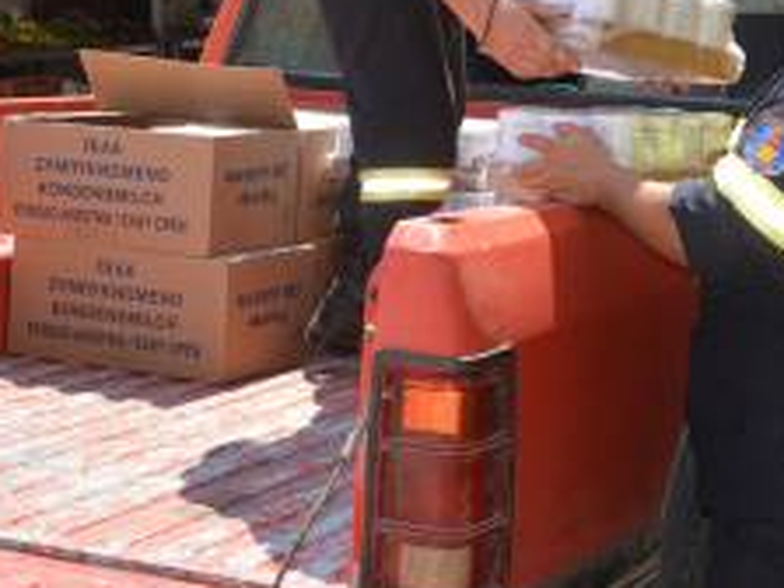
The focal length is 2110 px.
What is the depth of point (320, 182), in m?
3.919
